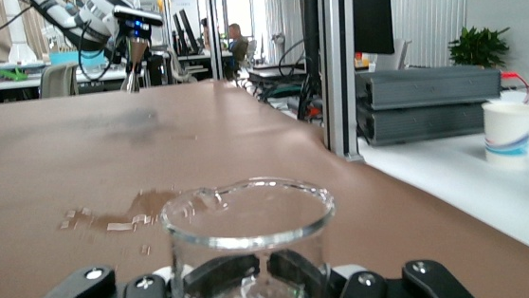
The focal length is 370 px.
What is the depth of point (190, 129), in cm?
83.1
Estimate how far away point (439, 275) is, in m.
0.099
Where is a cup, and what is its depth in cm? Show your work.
Location: (251, 271)
Opposite edges: (173, 256), (323, 256)
Apparent size = 323 − 173 = 150 px
Real size ≈ 4.6 cm
Distance from the camera = focal length × real size ÷ apparent size = 370 × 4.6 ÷ 150 = 11.3 cm
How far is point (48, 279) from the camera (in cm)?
32.7
